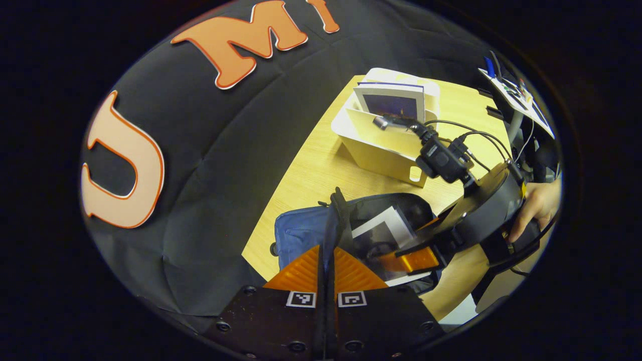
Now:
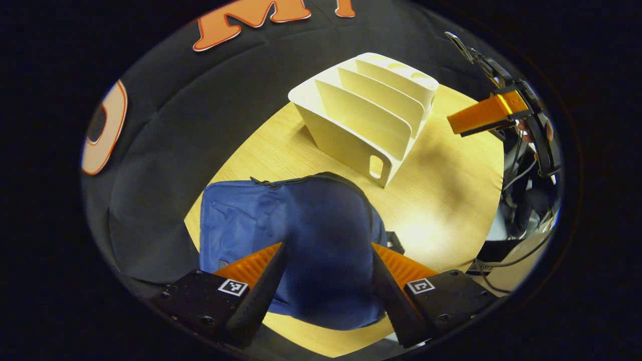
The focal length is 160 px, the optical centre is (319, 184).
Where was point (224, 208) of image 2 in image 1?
[299, 233]
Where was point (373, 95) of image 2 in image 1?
hidden
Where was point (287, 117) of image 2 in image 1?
[318, 143]
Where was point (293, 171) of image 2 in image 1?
[343, 191]
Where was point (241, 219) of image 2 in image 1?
[318, 239]
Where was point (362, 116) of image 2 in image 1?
[392, 133]
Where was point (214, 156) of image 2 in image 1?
[263, 190]
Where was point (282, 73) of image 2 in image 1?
[303, 102]
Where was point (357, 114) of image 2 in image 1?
[387, 132]
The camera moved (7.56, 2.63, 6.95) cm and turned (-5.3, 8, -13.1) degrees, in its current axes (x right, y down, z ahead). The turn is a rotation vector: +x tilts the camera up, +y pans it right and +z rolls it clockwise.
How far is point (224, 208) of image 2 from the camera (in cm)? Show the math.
Same point in image 1: (299, 233)
Lens distortion: too large to triangulate
Depth by eye ≈ 28.8 cm
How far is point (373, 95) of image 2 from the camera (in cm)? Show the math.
Same point in image 1: hidden, so can't triangulate
Depth by eye ≈ 32.7 cm
